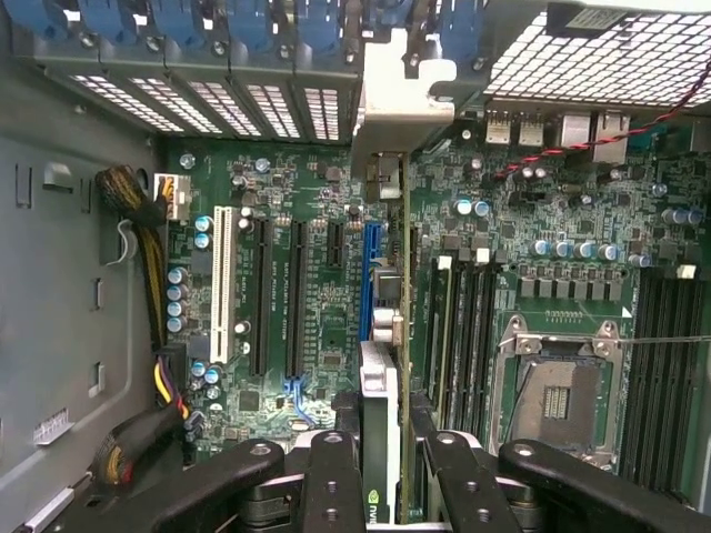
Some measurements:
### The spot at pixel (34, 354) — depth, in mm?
156 mm.

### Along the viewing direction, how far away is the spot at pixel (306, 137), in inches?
9.2 in.

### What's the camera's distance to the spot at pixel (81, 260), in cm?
18.1 cm.

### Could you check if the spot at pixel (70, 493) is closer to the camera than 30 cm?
Yep.

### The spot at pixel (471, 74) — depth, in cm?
13.9 cm.

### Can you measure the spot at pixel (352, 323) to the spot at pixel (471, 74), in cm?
15.3 cm.

